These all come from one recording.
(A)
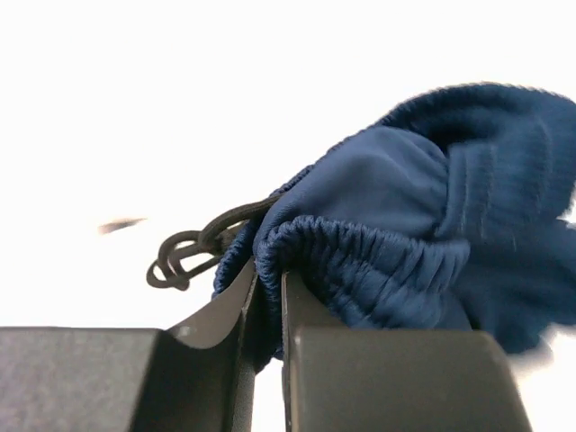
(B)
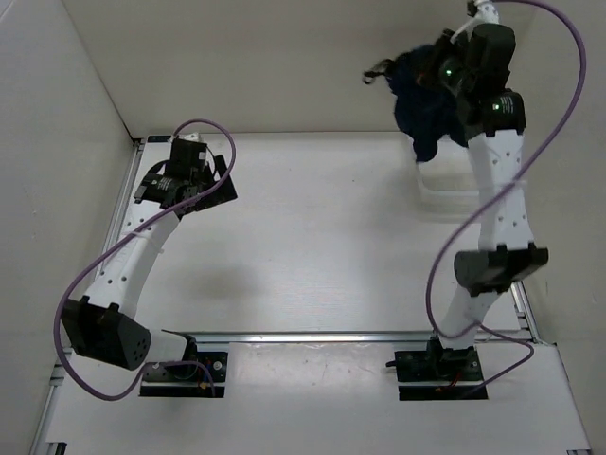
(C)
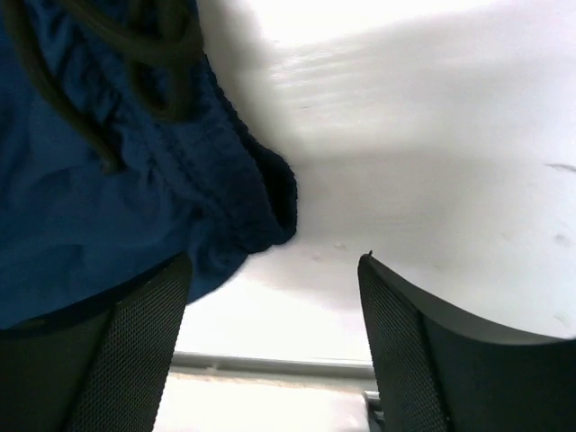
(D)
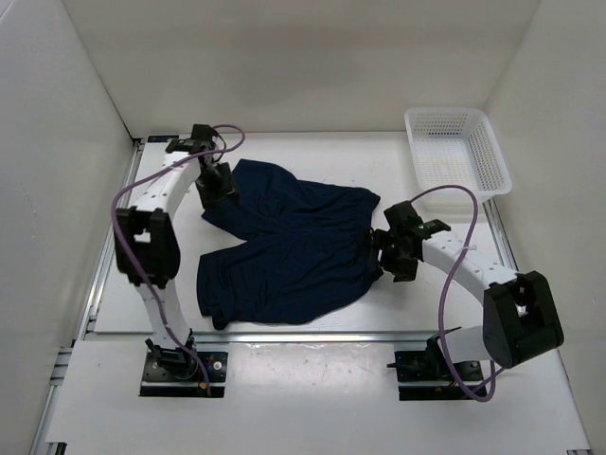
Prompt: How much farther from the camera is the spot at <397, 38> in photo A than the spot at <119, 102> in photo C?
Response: 20.0 cm

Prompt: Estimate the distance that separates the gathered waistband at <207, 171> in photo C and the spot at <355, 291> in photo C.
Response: 11.0 cm

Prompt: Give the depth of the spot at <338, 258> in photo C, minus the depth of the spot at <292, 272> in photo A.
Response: 7.2 cm

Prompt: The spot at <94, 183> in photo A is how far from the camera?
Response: 75.2 cm

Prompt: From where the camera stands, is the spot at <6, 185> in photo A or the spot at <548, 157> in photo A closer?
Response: the spot at <548, 157> in photo A

